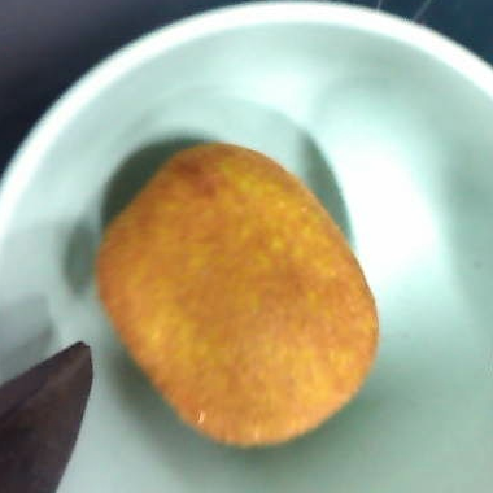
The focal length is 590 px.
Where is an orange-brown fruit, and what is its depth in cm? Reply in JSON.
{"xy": [236, 291], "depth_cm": 12.6}
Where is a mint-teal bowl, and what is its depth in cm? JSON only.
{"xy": [481, 225], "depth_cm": 16.0}
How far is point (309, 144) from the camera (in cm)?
16.9
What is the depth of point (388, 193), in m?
0.171
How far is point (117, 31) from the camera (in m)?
0.167
